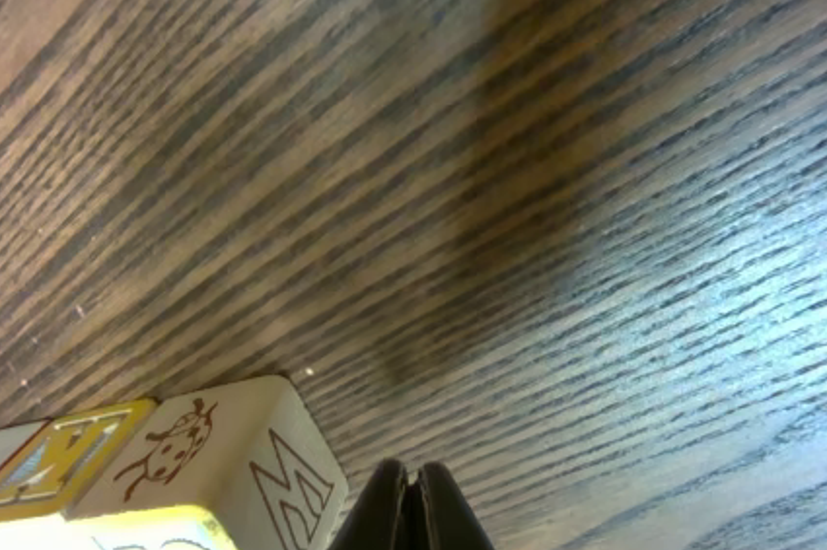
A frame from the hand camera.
Prompt: What is the depth value of the cream wooden cube at pixel (209,510)?
Response: About 3.5 inches.

Prompt: Horizontal alignment with the cream wooden cube at pixel (209,510) requires moving which way, left or right?
Response: Left.

